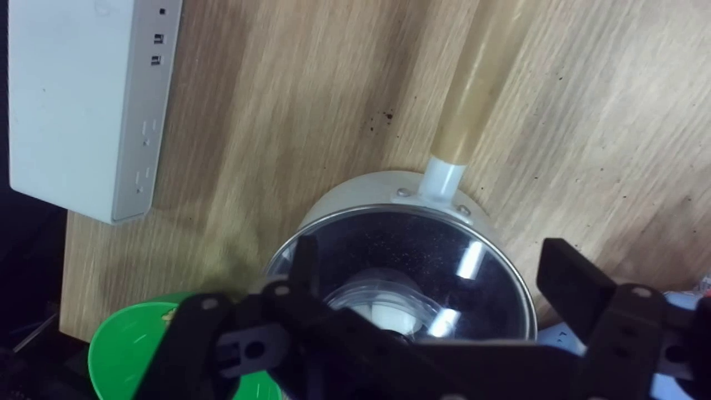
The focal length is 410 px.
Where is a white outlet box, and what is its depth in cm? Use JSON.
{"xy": [90, 48], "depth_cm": 23.2}
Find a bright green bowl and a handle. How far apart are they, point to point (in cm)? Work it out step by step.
Bright green bowl: at (129, 334), depth ≈ 32.6 cm
Handle: at (465, 121), depth ≈ 20.1 cm
Difference across the image ≈ 27.6 cm
Depth difference = 32.6 − 20.1 = 12.5 cm
Straight-line distance = √(difference across the image² + depth difference²) = √(27.6² + 12.5²) = 30.3 cm
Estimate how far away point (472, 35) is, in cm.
19.0
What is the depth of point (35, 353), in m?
0.387
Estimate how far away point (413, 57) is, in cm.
26.7
